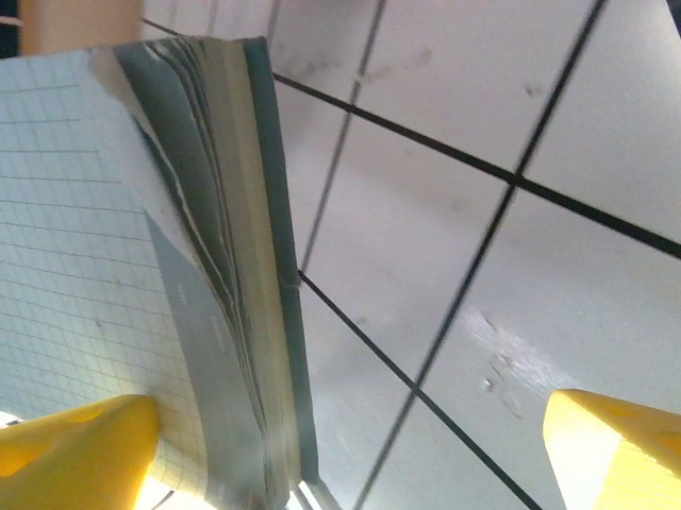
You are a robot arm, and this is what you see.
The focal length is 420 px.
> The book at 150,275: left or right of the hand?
Hmm, left.
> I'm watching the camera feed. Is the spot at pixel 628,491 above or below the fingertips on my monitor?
In the camera image, the spot at pixel 628,491 is below the fingertips.
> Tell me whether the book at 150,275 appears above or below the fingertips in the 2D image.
In the 2D image, the book at 150,275 is above the fingertips.
